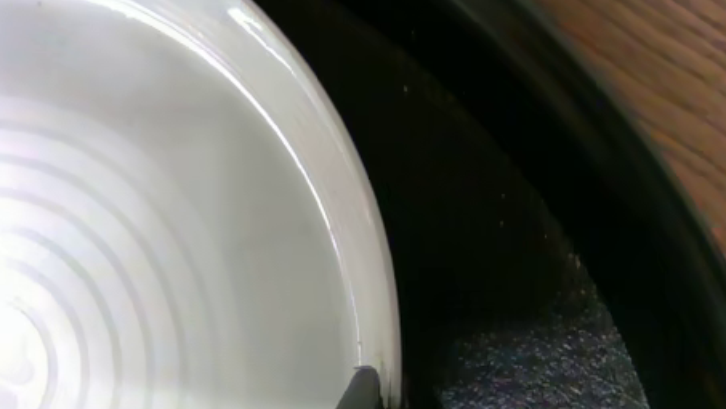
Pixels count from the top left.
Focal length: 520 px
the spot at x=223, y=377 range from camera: 11.1 cm
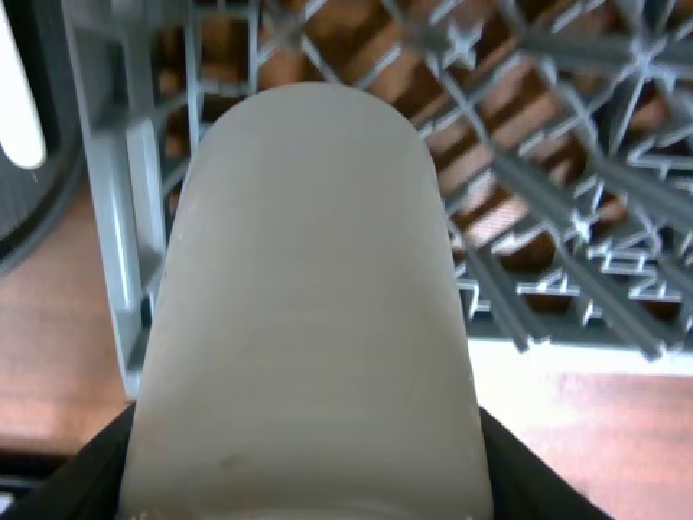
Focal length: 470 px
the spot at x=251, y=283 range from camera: 6.9 cm
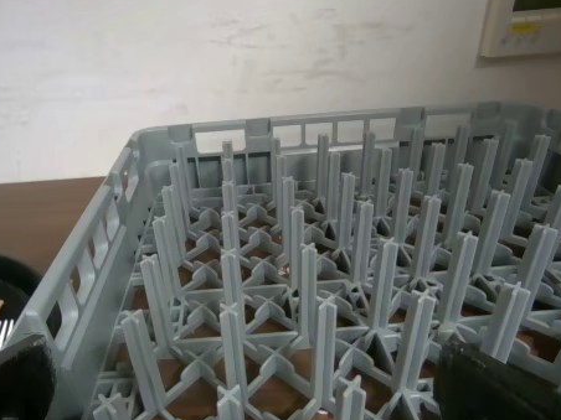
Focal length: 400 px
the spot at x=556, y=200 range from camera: 40.0 cm
